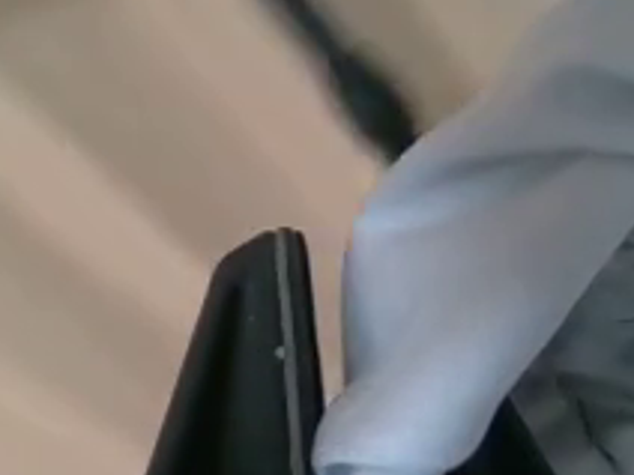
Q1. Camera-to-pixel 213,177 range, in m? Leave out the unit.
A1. 0.839

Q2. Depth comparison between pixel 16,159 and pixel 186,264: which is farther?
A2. pixel 186,264

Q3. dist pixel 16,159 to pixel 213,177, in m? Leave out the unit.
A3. 0.166

